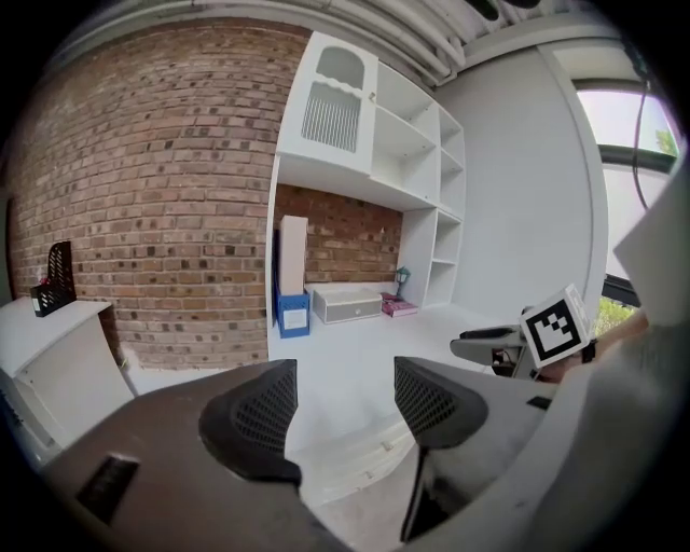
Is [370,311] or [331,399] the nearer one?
[331,399]

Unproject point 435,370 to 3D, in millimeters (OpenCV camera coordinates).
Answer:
(44, 47, 67)

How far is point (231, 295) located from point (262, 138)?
0.731 metres

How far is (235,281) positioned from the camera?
2.113ft

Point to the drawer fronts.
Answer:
(356, 458)

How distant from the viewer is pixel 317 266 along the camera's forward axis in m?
0.813

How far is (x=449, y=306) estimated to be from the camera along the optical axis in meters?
0.836

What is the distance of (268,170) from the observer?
1.999 feet

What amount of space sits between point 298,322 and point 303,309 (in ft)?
0.133

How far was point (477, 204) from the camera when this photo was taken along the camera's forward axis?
74.3cm

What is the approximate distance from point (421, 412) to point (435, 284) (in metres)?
1.070

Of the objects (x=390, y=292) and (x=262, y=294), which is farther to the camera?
(x=390, y=292)

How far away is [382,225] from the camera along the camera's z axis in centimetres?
94.8

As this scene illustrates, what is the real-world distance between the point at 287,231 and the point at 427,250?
0.661 m

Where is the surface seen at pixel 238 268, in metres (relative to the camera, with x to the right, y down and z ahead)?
(-0.472, -0.029, 0.642)

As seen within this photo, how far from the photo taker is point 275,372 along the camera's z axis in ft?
0.243

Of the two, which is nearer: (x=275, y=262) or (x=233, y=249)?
(x=275, y=262)

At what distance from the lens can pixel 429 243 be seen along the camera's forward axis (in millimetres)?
737
